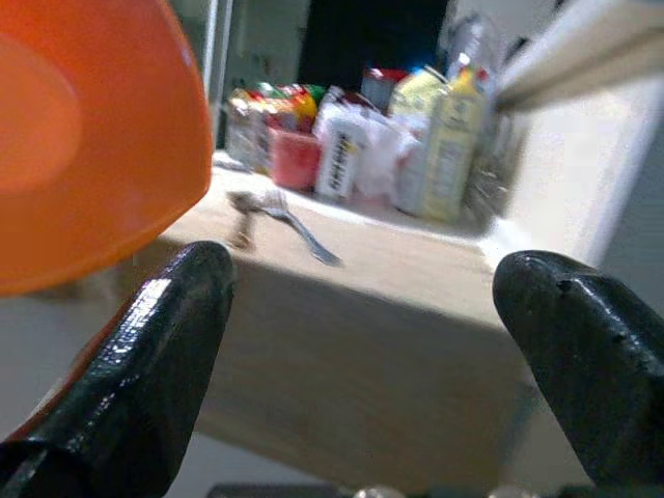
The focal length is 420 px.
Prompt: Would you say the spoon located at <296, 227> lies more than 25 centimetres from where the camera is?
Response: yes

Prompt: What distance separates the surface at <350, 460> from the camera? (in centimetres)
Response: 34.5

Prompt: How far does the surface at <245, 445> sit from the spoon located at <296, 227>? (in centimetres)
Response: 20.9

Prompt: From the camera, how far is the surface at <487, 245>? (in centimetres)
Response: 50.0

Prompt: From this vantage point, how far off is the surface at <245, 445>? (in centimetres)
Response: 37.7

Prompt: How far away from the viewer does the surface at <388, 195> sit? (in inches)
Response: 24.4

